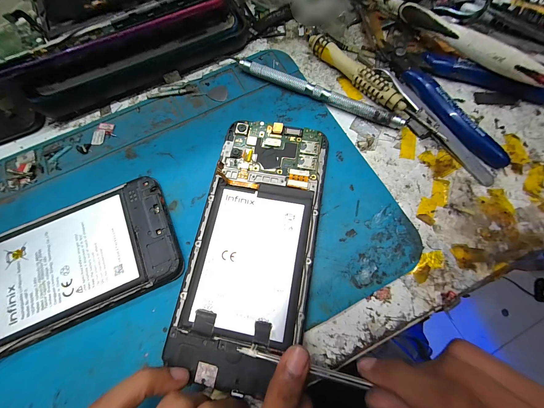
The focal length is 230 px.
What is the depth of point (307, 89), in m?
0.169
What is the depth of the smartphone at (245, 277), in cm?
13.9
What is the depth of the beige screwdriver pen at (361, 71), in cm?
17.8
